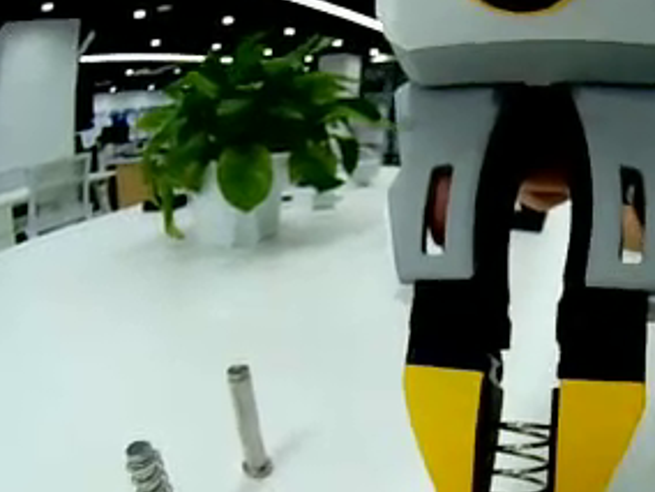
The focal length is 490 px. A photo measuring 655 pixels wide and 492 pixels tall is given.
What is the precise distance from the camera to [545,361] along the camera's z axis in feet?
1.11

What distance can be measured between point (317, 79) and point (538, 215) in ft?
1.52

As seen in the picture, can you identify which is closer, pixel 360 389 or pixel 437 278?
pixel 437 278

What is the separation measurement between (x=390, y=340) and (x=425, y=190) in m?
0.27

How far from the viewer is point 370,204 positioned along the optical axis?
1.04m

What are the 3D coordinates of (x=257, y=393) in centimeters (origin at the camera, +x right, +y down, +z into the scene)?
(-5.0, 9.5, 31.9)

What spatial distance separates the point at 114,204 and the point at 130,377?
4242 millimetres

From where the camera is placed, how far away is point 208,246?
72.3 centimetres

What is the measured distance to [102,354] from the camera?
0.40m

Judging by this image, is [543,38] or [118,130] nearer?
[543,38]

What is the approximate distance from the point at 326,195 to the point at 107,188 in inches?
139.28

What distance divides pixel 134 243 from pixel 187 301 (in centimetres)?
36.5

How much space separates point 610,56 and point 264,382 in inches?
11.54

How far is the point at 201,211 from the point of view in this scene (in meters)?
0.71

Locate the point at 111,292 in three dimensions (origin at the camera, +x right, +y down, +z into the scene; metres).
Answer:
(-0.268, 0.039, 0.560)

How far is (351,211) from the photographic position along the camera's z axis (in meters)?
0.97

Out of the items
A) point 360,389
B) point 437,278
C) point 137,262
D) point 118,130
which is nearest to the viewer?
point 437,278

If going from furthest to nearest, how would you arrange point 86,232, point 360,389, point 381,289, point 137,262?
point 86,232
point 137,262
point 381,289
point 360,389

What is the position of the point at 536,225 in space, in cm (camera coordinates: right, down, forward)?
(35.8, -4.4, 80.2)

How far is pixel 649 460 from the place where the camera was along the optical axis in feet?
0.69

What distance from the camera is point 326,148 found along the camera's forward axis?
69.3 centimetres

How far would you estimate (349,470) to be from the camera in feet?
0.77

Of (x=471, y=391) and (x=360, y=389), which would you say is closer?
(x=471, y=391)
